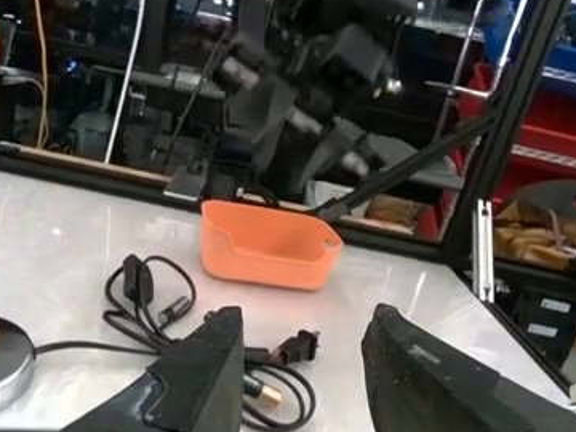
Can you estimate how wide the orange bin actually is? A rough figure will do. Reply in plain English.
Best guess: 150 mm.
